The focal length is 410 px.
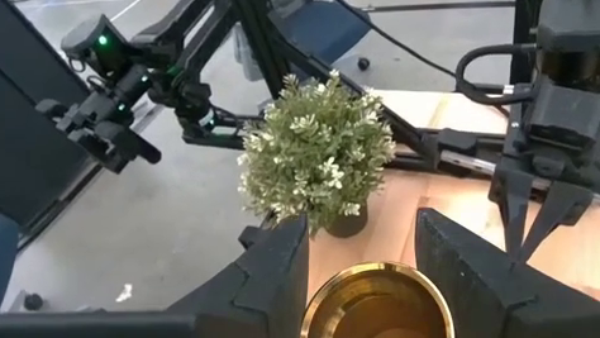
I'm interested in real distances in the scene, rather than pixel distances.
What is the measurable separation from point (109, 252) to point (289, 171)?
1.749 metres

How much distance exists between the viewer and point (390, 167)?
62.7 centimetres

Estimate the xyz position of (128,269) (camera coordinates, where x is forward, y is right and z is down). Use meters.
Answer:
(1.817, -0.734, 0.430)

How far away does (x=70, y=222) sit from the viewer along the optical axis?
216.9cm

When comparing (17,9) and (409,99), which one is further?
(17,9)

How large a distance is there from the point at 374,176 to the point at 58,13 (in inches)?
212.29

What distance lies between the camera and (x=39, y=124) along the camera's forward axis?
7.274 ft

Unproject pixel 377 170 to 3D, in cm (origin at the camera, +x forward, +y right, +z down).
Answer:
(44.3, 8.5, 0.1)

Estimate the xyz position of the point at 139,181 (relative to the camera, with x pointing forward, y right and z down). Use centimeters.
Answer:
(222.4, -84.3, 6.6)

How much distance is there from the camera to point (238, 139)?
2.535 ft

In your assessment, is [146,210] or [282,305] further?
[146,210]

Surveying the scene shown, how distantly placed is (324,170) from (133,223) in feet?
5.925

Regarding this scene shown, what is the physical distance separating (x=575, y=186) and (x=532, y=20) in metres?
0.717

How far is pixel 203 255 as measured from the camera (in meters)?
1.738

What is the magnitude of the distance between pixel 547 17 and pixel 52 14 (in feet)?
18.324

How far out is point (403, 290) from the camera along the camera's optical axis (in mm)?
89

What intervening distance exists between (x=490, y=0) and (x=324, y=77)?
235.8 centimetres

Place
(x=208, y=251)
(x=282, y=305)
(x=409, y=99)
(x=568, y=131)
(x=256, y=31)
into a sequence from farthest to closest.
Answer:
(x=208, y=251) → (x=409, y=99) → (x=256, y=31) → (x=568, y=131) → (x=282, y=305)

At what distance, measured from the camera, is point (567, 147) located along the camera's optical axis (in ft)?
1.016

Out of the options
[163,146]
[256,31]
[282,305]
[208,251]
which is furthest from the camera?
[163,146]

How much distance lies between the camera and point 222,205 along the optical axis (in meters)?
1.906

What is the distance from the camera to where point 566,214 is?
0.312 metres
